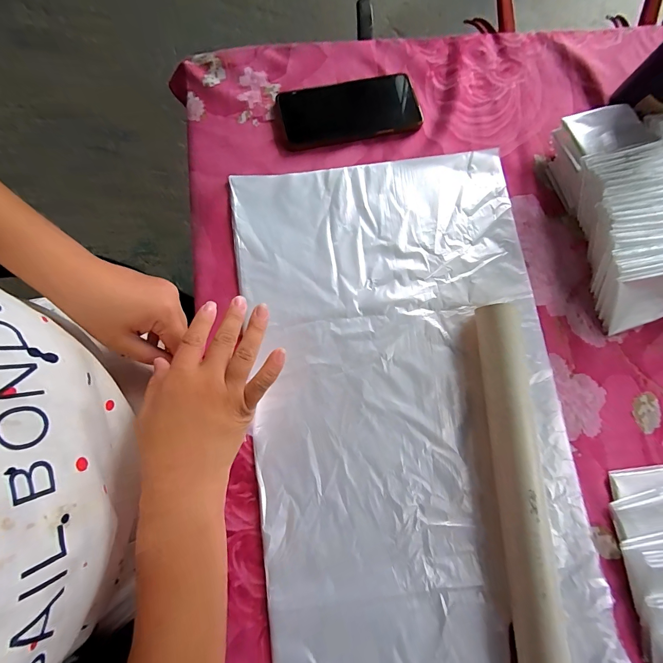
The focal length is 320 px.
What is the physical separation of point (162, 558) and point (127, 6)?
1577mm

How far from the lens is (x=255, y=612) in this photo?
0.287 metres

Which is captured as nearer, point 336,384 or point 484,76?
point 336,384

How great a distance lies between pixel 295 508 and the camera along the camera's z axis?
0.990 feet

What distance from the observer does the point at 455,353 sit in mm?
330

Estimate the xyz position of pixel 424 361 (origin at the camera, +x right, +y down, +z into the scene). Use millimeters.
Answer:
(94, 30, 327)

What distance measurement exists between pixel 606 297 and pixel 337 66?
1.306 ft

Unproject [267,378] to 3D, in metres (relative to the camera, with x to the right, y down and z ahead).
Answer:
(-0.048, 0.035, 0.243)

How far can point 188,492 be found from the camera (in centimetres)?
21.2

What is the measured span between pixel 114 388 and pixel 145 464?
9.2 centimetres

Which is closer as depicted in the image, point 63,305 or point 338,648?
point 63,305

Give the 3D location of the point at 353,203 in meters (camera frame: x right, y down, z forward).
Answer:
(0.025, -0.142, 0.359)

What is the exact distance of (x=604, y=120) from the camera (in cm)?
35.4

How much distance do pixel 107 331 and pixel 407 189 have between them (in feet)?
1.070

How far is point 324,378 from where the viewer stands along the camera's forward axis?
0.324m

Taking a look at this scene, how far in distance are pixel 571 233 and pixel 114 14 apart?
1.528 metres

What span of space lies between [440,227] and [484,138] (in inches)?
5.18

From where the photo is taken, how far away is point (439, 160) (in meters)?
0.364

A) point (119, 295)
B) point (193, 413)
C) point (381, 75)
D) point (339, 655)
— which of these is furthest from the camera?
point (381, 75)

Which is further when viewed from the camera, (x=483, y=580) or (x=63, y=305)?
(x=483, y=580)

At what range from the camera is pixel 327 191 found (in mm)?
357

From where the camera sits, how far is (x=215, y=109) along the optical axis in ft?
1.268

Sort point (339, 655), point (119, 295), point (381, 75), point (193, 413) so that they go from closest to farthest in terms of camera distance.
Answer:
point (193, 413) → point (119, 295) → point (339, 655) → point (381, 75)
